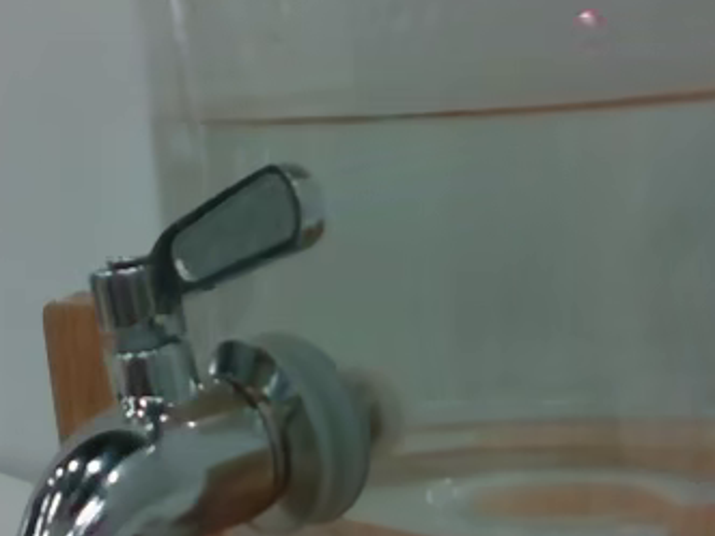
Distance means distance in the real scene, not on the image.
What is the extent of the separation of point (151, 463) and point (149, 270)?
30 mm

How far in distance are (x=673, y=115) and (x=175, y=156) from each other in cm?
8.7

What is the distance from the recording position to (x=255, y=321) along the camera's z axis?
0.704ft

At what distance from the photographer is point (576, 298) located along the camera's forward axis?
207 millimetres

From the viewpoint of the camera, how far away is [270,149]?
0.702 ft

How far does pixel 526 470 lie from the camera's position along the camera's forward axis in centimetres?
21.5

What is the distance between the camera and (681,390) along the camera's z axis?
0.209 metres

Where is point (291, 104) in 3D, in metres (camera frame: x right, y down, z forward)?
(-0.011, -0.026, 0.212)

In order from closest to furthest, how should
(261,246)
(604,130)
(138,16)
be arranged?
(261,246) < (604,130) < (138,16)

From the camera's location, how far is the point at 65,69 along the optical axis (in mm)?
530

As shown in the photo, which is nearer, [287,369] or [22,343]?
[287,369]

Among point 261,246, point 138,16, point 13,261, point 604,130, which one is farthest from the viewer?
point 13,261

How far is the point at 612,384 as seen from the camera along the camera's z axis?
0.210m

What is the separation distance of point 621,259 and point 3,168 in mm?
417

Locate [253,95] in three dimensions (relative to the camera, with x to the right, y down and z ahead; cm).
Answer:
(-1.7, -2.8, 21.7)

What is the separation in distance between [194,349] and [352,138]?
42 mm

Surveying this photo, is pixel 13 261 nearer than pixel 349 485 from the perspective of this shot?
No

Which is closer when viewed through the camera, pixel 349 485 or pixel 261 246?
pixel 261 246

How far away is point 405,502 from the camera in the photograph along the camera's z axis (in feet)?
0.718

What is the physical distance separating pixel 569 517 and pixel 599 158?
0.196 ft

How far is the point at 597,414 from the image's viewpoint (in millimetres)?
212

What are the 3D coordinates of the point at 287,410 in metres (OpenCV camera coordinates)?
(-0.011, 0.023, 0.209)
